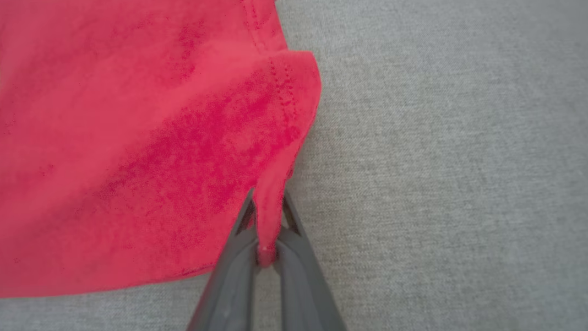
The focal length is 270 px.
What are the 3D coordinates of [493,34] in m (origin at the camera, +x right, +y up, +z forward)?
(0.116, 0.076, 0.160)

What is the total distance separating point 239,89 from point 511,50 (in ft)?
0.506

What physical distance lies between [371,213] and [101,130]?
0.131 meters

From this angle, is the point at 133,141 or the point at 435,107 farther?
the point at 435,107

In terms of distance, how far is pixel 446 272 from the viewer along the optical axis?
0.351ft

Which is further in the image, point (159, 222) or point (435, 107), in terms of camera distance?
point (435, 107)

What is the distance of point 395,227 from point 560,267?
0.065m

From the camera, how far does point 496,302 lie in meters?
0.103

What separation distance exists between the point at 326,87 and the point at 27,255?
15.5 cm

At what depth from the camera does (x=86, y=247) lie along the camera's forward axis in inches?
4.13

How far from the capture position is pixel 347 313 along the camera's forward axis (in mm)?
102

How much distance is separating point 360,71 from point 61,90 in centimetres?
15.8

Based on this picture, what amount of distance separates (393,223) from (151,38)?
155 millimetres

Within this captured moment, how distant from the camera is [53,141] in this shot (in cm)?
12.0

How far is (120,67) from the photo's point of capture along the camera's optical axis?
0.445 feet

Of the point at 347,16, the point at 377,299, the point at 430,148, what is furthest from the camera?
the point at 347,16

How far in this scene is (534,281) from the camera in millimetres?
106

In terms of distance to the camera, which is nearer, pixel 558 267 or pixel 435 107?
pixel 558 267

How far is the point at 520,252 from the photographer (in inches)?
4.32

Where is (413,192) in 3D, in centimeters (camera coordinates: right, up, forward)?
(5.1, -1.1, 11.9)

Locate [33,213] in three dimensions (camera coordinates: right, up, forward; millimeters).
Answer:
(-111, -21, 105)

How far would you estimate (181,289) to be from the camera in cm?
10.4

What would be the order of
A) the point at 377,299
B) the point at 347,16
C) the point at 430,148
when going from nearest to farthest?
the point at 377,299
the point at 430,148
the point at 347,16
